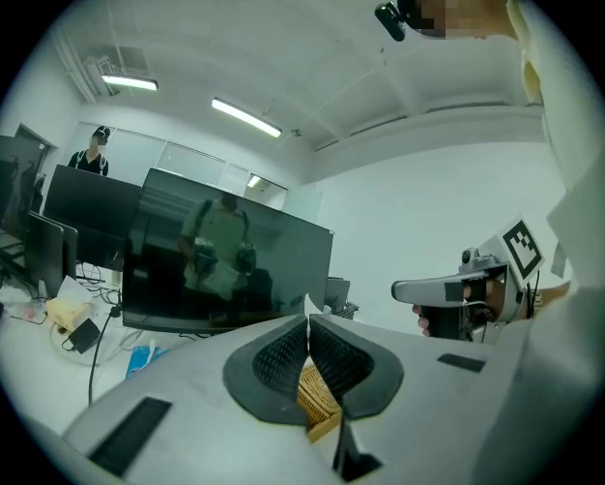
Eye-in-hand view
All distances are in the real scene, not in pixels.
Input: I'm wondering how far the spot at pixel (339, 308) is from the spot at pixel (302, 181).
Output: 327.7cm.
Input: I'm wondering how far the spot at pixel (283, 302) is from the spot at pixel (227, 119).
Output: 349.4cm.
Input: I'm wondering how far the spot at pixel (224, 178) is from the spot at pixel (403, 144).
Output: 304.0cm.
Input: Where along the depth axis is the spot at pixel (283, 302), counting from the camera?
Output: 43.8cm.
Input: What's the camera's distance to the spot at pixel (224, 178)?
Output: 246.7cm.
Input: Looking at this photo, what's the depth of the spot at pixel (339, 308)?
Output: 72.4cm.
